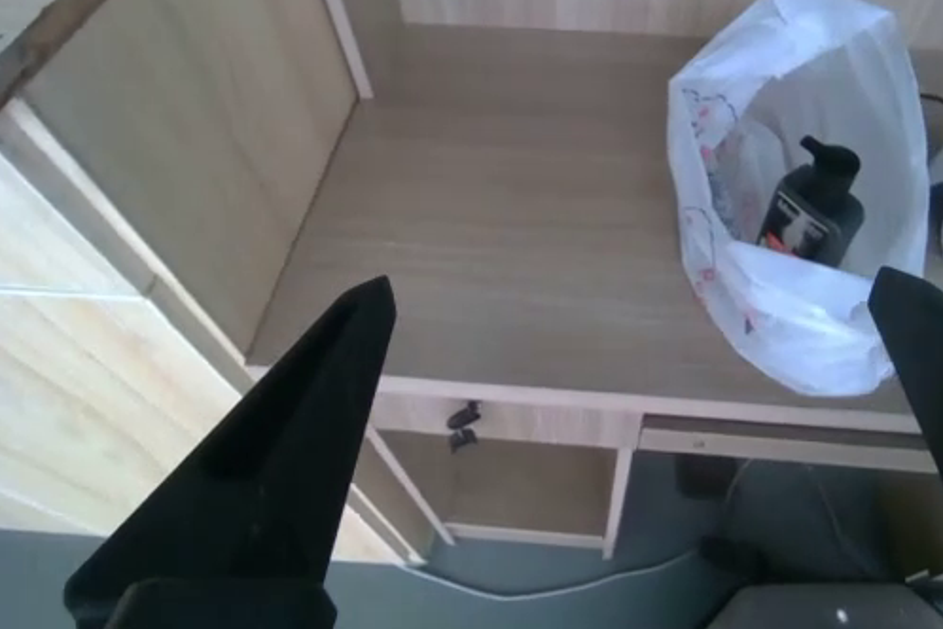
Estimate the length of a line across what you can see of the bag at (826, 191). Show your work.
Physical size ≈ 18.6 cm
Endpoints: (676, 191), (926, 191)
Apparent size = 926 − 676 = 250 px
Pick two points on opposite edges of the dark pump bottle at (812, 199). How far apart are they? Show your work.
Physical size ≈ 6.4 cm
Endpoints: (777, 188), (861, 216)
Apparent size = √((861 − 777)² + (216 − 188)²) = 89 px
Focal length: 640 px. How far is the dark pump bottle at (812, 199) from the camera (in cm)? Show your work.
Depth = focal length × physical size ÷ apparent size = 640 × 6.4 ÷ 89 = 46.0 cm
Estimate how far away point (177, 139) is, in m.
0.409
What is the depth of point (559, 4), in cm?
72.8
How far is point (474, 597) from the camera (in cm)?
108.0
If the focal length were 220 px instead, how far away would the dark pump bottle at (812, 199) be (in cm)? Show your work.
Depth = focal length × physical size ÷ apparent size = 220 × 6.4 ÷ 89 = 15.8 cm
